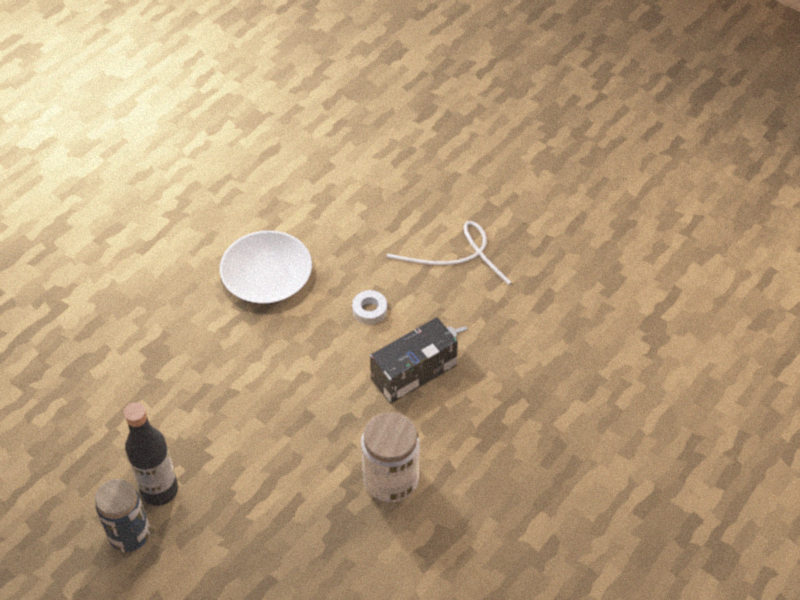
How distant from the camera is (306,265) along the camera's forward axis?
2231mm

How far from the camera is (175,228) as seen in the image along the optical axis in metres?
2.313

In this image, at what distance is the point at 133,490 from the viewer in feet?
6.084

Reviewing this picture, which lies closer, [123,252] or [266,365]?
[266,365]

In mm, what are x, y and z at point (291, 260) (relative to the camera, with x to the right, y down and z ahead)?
(-193, -70, 2258)

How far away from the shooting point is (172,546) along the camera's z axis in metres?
1.936

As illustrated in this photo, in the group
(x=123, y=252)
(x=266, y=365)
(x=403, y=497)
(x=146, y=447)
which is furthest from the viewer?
(x=123, y=252)

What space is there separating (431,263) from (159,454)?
0.633 metres

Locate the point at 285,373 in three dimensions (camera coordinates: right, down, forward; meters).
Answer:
(-0.191, 0.123, 2.124)

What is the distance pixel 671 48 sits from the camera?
259.7 cm

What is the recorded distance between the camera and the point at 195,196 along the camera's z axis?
7.738 feet

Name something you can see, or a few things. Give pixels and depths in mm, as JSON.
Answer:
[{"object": "box", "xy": [413, 360], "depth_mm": 2050}]

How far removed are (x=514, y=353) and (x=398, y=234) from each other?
326 mm

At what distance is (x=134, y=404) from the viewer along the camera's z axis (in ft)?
5.960

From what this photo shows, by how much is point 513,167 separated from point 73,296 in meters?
0.841

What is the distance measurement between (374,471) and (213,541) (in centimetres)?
27.2

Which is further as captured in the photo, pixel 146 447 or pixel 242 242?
pixel 242 242

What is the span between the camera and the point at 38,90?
2.526 metres
